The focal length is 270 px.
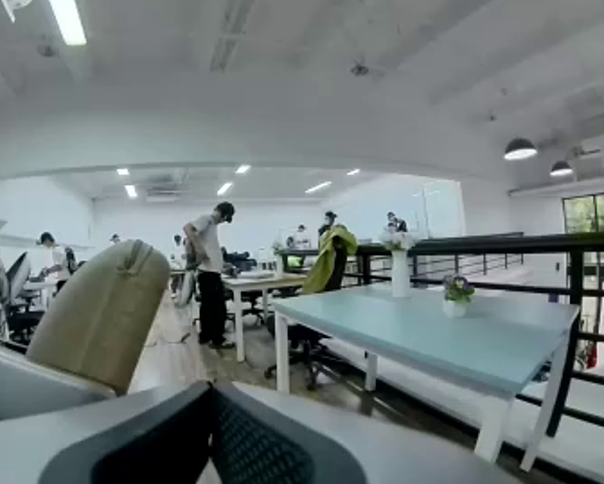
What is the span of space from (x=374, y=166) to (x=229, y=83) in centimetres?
250.3

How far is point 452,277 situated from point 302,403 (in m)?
1.103

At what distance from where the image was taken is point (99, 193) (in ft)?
13.965

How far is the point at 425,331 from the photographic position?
0.850 meters

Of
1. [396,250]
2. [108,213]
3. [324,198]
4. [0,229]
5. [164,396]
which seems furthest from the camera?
[324,198]

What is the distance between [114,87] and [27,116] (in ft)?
3.893

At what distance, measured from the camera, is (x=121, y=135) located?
261.4cm

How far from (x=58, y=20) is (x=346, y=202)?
525.9 centimetres

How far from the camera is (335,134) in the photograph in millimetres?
3923

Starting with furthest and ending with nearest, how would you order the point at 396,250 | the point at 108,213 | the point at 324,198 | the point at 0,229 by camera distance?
1. the point at 324,198
2. the point at 108,213
3. the point at 0,229
4. the point at 396,250

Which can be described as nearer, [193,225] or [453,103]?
[193,225]

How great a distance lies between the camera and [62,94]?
223.3 cm

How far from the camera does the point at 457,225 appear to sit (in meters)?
5.262

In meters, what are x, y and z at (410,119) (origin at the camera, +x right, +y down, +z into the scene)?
(1.924, -2.043, 4.533)

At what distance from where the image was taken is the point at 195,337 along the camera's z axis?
119.48 inches

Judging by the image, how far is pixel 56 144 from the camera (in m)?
2.241

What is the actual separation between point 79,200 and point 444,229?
7360 millimetres

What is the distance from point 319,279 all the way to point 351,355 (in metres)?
0.716

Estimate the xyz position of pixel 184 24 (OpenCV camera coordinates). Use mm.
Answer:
(-1073, -2331, 2225)

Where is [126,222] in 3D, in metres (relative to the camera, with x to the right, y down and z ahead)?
(-3.382, -0.420, 4.530)

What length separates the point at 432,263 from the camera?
4.690 metres

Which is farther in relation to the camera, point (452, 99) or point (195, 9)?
point (452, 99)

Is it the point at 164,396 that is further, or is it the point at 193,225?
the point at 193,225
